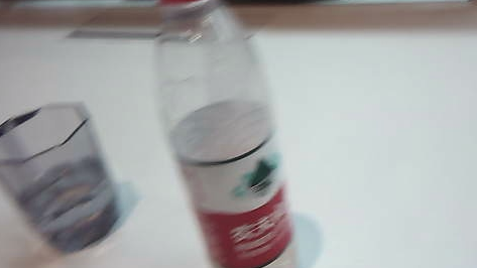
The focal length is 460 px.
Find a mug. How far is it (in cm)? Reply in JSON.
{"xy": [54, 176], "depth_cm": 35.2}
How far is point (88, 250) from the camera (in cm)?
39.2
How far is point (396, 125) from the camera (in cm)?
46.5
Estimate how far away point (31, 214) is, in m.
0.363
